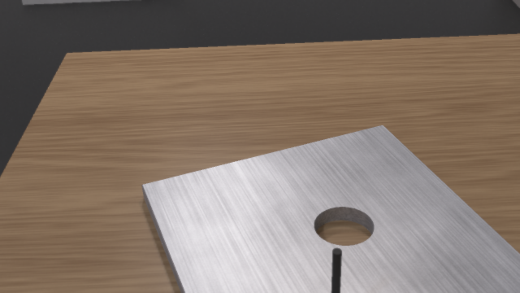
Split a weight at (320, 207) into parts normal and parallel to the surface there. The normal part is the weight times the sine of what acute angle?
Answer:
89 deg
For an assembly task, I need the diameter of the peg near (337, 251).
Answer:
4 mm
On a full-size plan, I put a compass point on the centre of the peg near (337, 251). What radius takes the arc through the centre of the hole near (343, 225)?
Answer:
71 mm
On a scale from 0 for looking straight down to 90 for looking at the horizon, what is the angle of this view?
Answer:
57 deg
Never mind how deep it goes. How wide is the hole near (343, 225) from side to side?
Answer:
33 mm
